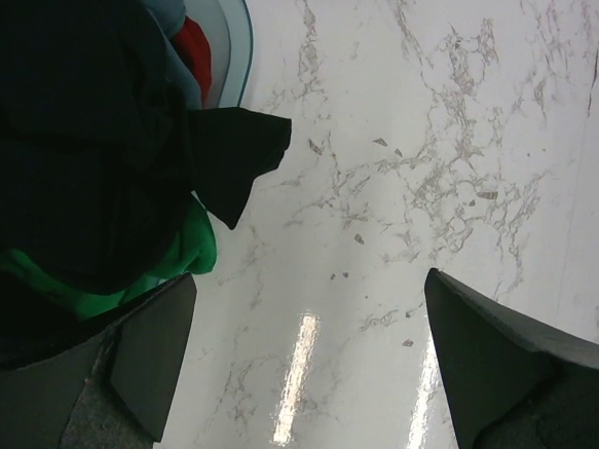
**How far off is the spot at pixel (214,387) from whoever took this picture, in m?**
Somewhere near 0.308 m.

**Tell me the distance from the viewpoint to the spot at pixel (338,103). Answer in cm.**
35.8 cm or so.

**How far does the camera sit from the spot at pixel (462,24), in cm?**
Depth: 40.5 cm.

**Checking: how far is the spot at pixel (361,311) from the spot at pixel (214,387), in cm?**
Straight line: 13.5 cm.

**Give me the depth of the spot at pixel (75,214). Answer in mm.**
Roughly 165 mm.

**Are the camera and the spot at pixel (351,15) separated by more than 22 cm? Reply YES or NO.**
YES

